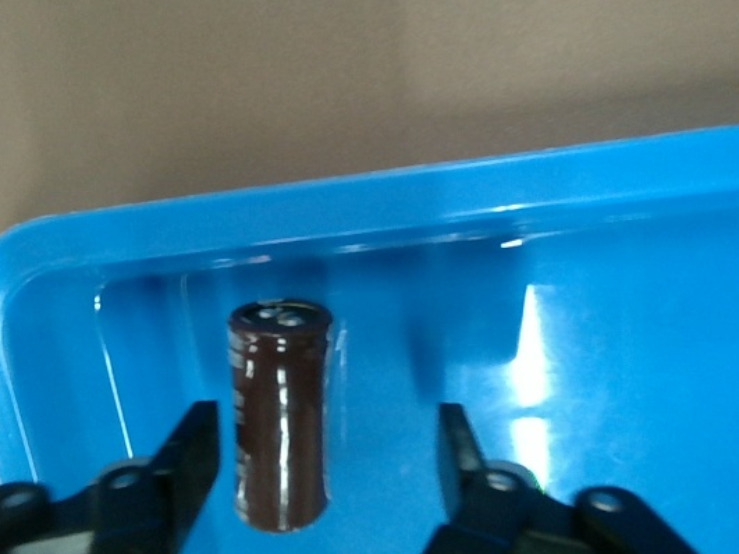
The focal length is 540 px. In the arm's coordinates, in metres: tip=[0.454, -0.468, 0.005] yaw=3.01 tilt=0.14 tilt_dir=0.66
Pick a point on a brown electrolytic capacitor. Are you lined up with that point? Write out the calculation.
Brown electrolytic capacitor: pixel (280, 411)
Spot straight below the gripper: (326, 446)
Offset right in the image ~ -0.009 m
Offset up in the image ~ 0.020 m
Image right, in the arm's axes = (cos(yaw), sin(yaw)) = (cos(3.01), sin(3.01)) = (-0.991, 0.131)
Image up, in the arm's axes = (-sin(yaw), cos(yaw)) = (-0.131, -0.991)
Move = offset right * image right + offset up * image up = -0.009 * (-0.991, 0.131) + 0.020 * (-0.131, -0.991) = (0.006, -0.021) m
Target = tip + move = (0.454, -0.468) + (0.006, -0.021) = (0.460, -0.489) m
Distance to move = sqrt(0.006**2 + (-0.021)**2) = 0.022 m
Lined up (within 0.02 m)? 0.022 >= 0.02, so no
